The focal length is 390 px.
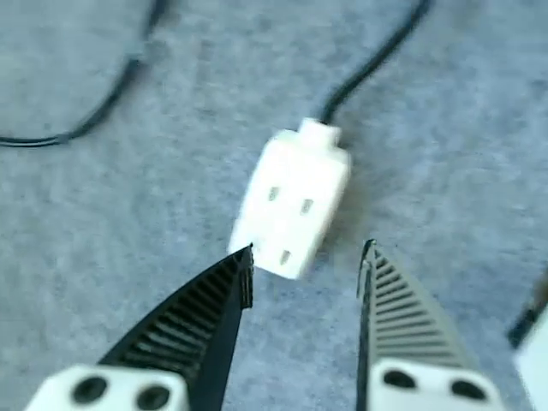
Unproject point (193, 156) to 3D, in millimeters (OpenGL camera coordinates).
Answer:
(-34, 23, -167)

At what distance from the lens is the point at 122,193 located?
187 millimetres

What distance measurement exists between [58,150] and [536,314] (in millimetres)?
219

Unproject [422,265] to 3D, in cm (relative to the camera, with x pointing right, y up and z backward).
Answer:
(6.0, -2.3, -15.5)

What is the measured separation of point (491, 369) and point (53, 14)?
23.7cm

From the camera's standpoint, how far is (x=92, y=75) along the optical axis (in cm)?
16.8

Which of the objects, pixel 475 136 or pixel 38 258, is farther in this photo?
pixel 38 258

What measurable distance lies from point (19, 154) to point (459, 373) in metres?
0.214

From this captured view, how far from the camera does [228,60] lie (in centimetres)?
14.7

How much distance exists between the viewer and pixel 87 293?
22.1cm

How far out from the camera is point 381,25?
127 mm

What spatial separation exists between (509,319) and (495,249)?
0.031 meters

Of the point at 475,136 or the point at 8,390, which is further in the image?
the point at 8,390

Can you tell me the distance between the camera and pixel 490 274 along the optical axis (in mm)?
147

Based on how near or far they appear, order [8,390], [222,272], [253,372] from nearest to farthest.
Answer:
1. [222,272]
2. [253,372]
3. [8,390]

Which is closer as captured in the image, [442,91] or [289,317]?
[442,91]

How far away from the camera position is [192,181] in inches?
6.79

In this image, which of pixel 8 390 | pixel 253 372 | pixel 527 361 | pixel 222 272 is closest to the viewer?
pixel 222 272

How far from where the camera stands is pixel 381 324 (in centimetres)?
9.3

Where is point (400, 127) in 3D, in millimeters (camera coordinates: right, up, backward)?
(45, 29, -137)

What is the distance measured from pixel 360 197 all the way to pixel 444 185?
0.099ft

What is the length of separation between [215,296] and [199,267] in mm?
86

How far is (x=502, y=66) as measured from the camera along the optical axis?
0.121m
